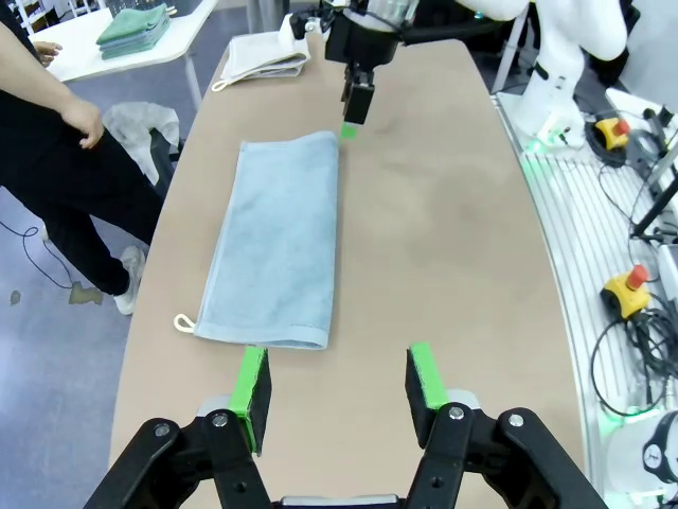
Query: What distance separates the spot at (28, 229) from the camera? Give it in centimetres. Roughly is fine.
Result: The camera is 162 centimetres from the spot at (28, 229).
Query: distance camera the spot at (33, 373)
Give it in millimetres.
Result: Somewhere near 1250 millimetres.
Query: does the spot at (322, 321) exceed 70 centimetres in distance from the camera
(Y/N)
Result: N.
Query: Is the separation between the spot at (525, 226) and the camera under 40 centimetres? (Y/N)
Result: N.
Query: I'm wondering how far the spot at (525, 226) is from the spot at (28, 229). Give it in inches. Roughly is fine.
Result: Approximately 90 inches.
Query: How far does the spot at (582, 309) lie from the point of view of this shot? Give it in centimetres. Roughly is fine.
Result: I'd estimate 63 centimetres.
